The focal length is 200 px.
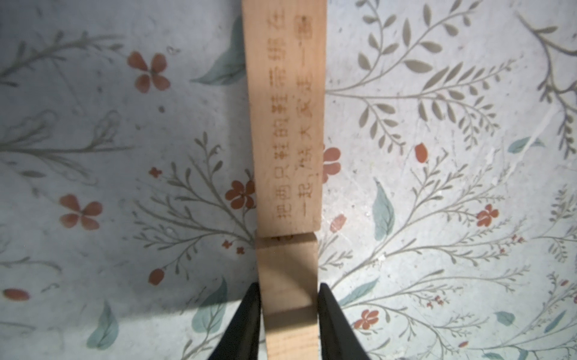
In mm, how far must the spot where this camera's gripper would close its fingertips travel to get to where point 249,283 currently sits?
19

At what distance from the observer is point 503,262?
127 millimetres

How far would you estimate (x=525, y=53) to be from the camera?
87 mm

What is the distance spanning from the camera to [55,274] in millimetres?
77

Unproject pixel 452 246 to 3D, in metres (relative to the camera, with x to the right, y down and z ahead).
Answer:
(0.093, 0.035, 0.113)

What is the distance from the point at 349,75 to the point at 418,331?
0.15m

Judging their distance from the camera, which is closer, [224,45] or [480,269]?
[224,45]

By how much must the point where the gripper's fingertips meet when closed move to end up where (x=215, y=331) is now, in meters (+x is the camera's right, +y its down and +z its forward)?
(-0.036, 0.020, 0.004)

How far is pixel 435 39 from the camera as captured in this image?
0.08 meters

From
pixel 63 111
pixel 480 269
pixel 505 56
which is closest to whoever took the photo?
pixel 63 111

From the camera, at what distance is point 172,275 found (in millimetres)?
86

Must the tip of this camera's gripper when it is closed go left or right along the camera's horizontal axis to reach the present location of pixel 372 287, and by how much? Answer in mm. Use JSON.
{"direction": "right", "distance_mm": 47}

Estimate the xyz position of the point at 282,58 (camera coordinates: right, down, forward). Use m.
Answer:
(-0.002, -0.034, 0.059)

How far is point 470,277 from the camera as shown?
4.90 inches

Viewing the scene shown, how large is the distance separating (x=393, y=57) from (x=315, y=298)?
3.79 inches

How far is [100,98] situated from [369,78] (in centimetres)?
9.2

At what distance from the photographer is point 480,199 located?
0.352ft

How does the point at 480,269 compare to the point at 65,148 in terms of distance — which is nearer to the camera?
the point at 65,148

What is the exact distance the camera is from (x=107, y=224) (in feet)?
0.25

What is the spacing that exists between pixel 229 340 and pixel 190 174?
5.4 centimetres

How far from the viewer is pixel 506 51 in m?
0.09

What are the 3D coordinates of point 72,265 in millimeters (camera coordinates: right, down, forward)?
(-82, 31, 77)

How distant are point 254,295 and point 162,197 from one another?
52 millimetres

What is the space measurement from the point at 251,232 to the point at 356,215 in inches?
1.93

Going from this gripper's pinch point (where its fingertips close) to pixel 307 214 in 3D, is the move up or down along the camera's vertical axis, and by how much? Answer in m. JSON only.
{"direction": "up", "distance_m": 0.038}

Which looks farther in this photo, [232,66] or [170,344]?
[170,344]

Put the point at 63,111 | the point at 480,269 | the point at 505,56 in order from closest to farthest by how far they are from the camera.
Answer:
the point at 63,111, the point at 505,56, the point at 480,269
